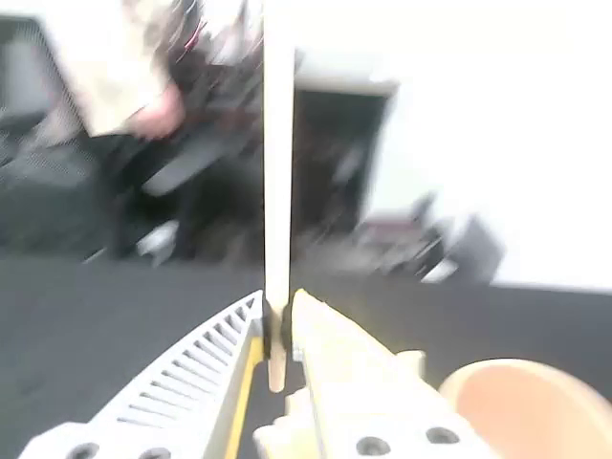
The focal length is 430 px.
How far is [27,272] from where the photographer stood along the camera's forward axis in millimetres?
477

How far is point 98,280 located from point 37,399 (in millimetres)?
140

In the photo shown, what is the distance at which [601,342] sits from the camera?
17.66 inches

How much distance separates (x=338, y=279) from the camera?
1.629 feet

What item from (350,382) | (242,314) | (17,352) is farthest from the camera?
(17,352)

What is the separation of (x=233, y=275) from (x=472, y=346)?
26.0 cm

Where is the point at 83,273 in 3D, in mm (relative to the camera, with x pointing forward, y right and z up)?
(481, -233, -54)

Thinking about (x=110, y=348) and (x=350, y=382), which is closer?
(x=350, y=382)

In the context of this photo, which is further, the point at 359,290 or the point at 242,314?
the point at 359,290

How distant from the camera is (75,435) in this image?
7.0 centimetres

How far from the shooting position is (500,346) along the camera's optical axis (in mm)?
436

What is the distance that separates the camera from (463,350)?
43.0cm

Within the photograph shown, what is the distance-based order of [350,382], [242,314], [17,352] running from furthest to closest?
[17,352]
[242,314]
[350,382]

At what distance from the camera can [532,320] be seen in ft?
1.53

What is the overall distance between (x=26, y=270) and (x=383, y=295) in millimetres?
394

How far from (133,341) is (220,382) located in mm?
362

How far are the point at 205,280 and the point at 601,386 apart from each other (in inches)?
15.94

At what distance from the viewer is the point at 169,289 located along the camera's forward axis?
0.47m

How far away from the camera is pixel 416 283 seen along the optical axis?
501 mm

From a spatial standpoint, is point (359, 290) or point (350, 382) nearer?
point (350, 382)

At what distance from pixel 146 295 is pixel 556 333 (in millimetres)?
431

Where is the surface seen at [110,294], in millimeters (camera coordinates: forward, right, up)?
(459, -194, -74)

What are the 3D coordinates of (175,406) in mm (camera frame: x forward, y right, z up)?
(81, -22, -34)
